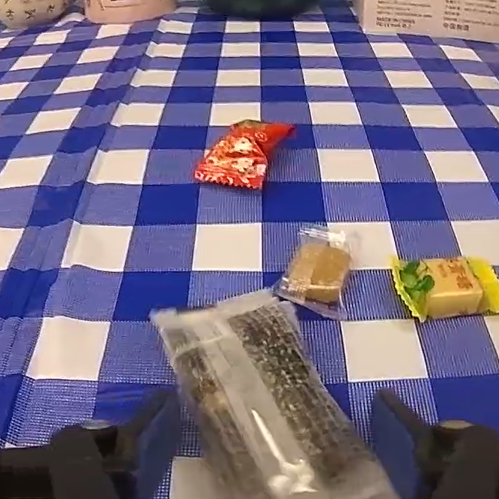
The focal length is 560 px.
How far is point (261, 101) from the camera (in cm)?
32.1
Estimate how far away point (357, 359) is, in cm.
18.8
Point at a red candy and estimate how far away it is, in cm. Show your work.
Pixel: (237, 161)
Endpoints: (219, 139), (267, 166)
Size in the image = sqrt((267 - 219)^2 + (166 - 139)^2) = 55 px
Physical size: about 2.6 cm
Depth = focal length * physical size / size in the image = 560 * 2.6 / 55 = 26.5 cm
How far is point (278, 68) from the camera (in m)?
0.360
